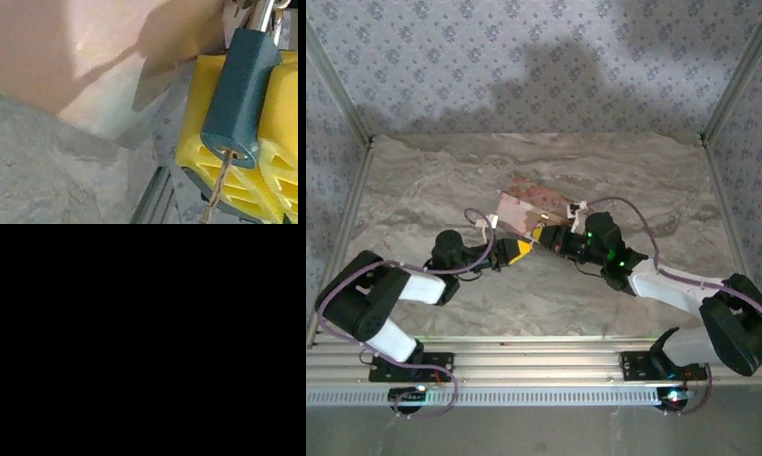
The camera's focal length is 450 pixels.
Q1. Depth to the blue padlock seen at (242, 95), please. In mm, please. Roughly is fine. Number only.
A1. 94

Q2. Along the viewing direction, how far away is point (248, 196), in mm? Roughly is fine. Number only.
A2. 132

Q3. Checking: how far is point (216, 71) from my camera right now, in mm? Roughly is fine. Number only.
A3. 111

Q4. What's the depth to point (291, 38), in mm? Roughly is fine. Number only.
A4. 180

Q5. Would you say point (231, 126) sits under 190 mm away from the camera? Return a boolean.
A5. true

